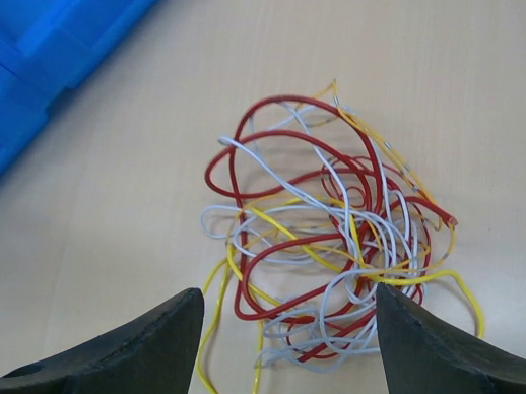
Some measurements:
how much distance between gripper fingers and the larger blue two-part bin seen at (40,45) Answer: 232 millimetres.
